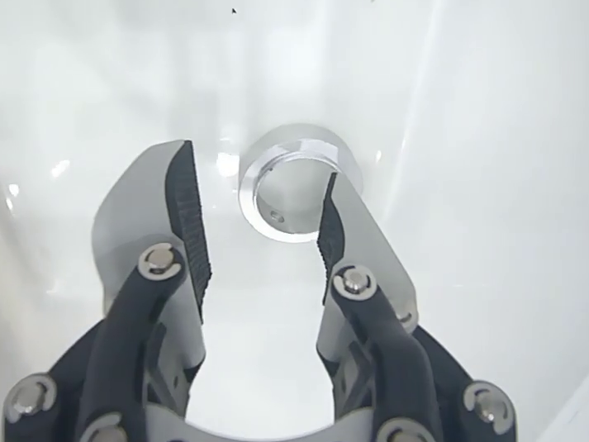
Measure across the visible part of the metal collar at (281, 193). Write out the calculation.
Actual size ≈ 5.0 cm
Edge pixels: (251, 224), (339, 136)
Size in the image = √((339 − 251)² + (224 − 136)²) = 124 px
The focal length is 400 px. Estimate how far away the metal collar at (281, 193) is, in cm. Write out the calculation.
Depth = focal length × actual size / size in the image = 400 × 5.0 / 124 = 16.1 cm
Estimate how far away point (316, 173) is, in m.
0.161
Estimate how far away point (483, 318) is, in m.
0.226
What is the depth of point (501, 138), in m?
0.163
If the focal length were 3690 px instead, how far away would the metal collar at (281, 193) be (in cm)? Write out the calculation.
Depth = focal length × actual size / size in the image = 3690 × 5.0 / 124 = 148.8 cm
